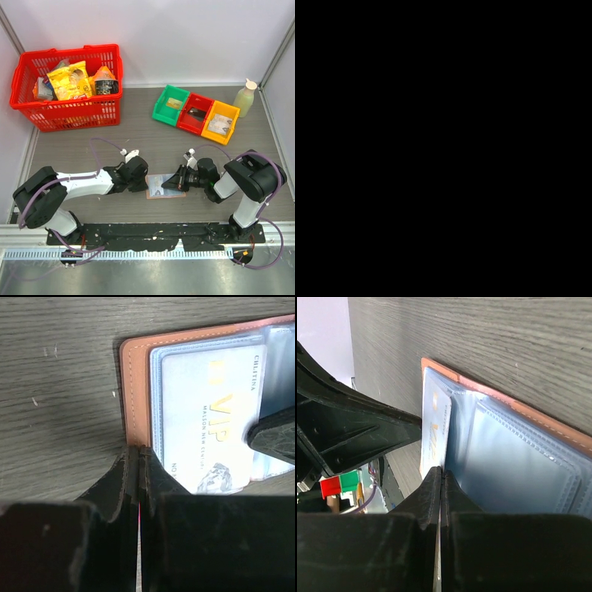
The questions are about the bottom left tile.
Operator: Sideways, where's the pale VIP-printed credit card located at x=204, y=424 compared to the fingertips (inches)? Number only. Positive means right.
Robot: 1.4
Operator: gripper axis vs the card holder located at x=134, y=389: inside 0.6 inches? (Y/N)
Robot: N
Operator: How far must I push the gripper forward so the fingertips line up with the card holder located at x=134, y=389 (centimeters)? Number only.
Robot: 1.6
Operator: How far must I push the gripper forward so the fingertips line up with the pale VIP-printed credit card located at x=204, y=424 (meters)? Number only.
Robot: 0.015
